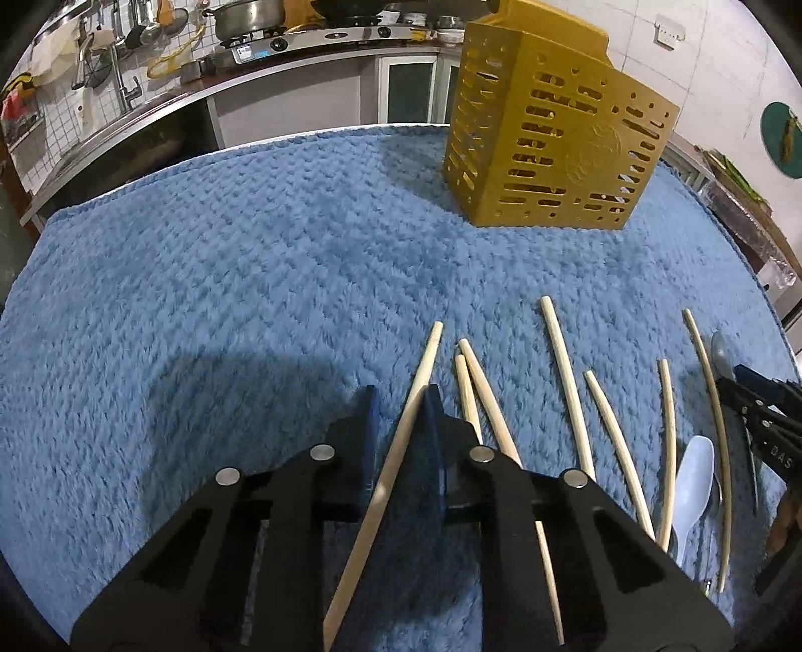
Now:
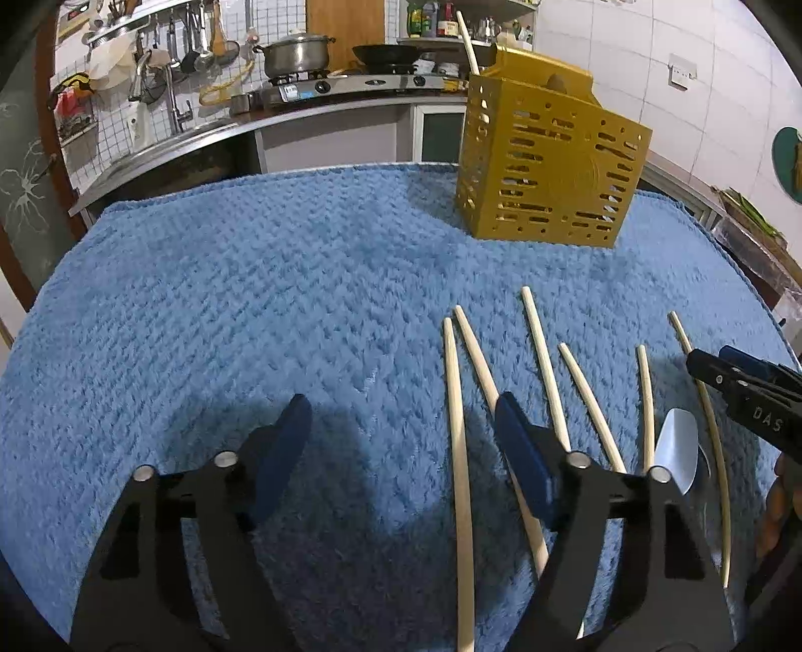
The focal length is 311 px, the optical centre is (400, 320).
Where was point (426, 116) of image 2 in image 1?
[392, 67]
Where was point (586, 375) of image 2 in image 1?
[613, 406]
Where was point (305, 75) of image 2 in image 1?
[259, 34]
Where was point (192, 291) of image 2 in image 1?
[138, 331]
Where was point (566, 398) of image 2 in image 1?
[594, 439]
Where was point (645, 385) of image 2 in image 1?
[668, 409]
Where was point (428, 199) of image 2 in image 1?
[410, 173]
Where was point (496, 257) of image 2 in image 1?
[503, 253]
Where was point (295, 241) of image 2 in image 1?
[251, 246]
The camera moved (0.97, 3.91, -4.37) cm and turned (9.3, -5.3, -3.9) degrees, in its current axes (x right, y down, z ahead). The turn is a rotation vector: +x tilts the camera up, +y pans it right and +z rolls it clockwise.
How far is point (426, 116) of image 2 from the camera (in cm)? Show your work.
Match in image 1: (392, 67)
Lens distortion: too large to triangulate
Depth ≈ 102.1 cm
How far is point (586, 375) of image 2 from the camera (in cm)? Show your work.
Match in image 1: (613, 406)
Lens distortion: too large to triangulate
Depth ≈ 15.0 cm
